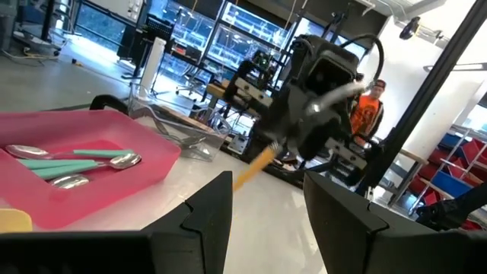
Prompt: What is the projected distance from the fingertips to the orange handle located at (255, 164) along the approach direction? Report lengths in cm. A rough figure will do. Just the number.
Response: 11

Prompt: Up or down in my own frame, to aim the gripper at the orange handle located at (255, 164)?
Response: down

